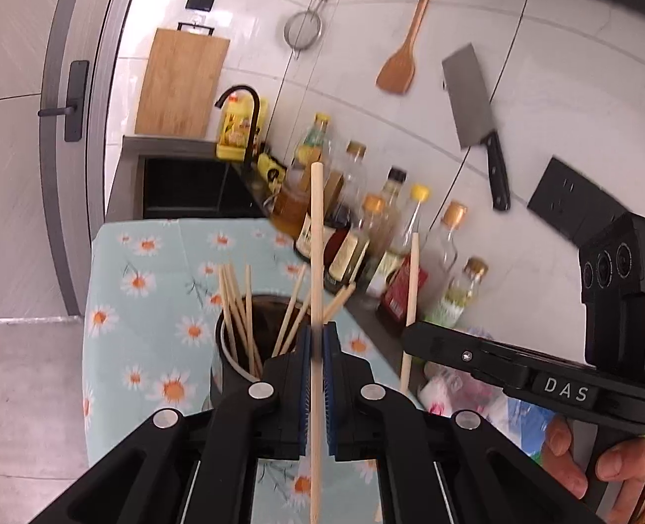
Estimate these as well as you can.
The distance from the camera to the cutting board at (183, 83) comes out to 0.79 m.
The cleaver at (471, 98) and the daisy-print cloth at (154, 321) sit about 0.60 m from each other.
In camera coordinates, point (105, 329) has a depth of 0.34 m.
The dark sink at (188, 187) and the black holder cup at (222, 341) are 0.89 m apart.
From the lens, the dark sink at (188, 187) is about 0.96 m away.
Of the daisy-print cloth at (154, 321) and the black faucet at (254, 121), the one with the larger depth is the black faucet.
